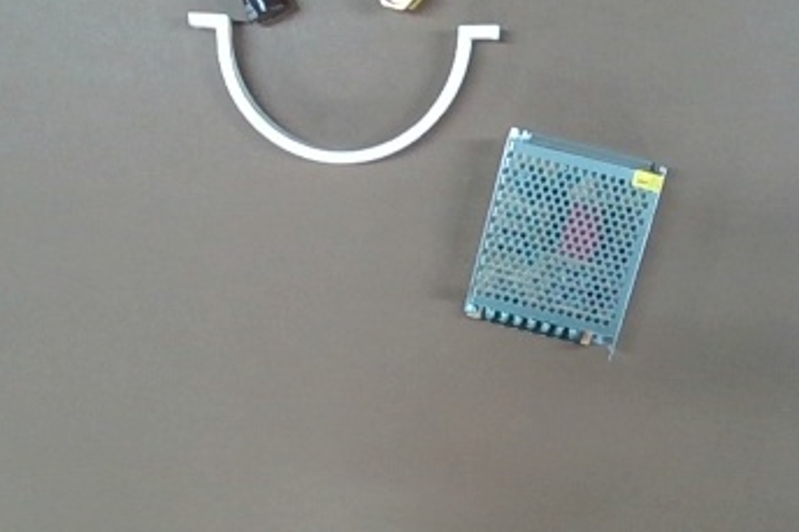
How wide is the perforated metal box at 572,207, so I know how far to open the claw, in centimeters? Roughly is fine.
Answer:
10 cm
